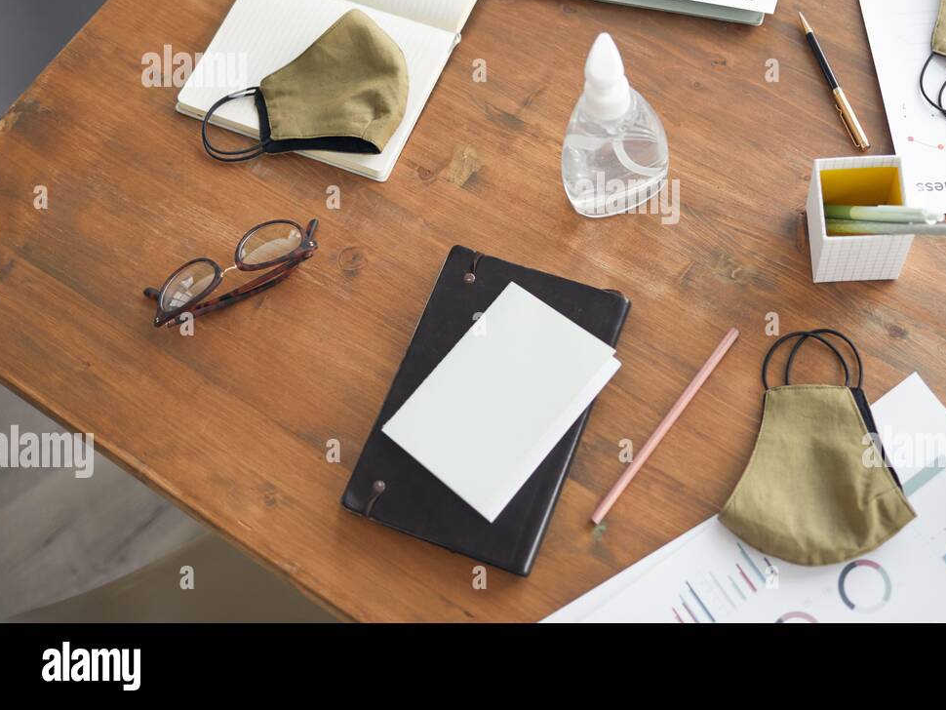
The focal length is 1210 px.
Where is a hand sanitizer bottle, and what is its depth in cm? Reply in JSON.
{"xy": [612, 140], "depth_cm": 86.3}
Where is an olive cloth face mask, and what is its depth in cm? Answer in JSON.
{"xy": [816, 470], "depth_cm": 79.5}
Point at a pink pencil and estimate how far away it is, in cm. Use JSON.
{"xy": [663, 427], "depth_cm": 81.0}
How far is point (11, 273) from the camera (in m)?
0.88
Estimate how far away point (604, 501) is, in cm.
79.4
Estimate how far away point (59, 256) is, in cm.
88.1
